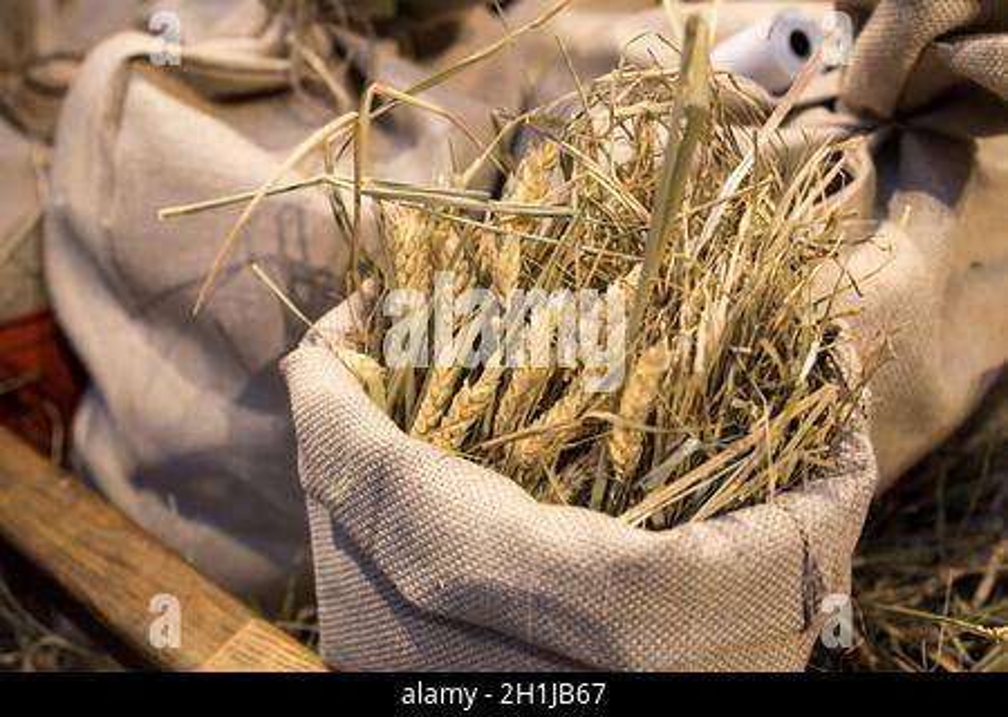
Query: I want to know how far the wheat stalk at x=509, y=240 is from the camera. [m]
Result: Around 1.010 meters
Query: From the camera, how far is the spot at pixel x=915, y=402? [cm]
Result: Around 116.8 centimeters
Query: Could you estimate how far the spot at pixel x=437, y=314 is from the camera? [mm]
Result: Around 1017 millimeters
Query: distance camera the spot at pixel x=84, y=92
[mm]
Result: Around 1330 millimeters
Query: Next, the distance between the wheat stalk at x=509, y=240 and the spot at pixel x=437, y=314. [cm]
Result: Around 5.5 centimeters
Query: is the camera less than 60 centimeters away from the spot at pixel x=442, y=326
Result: No
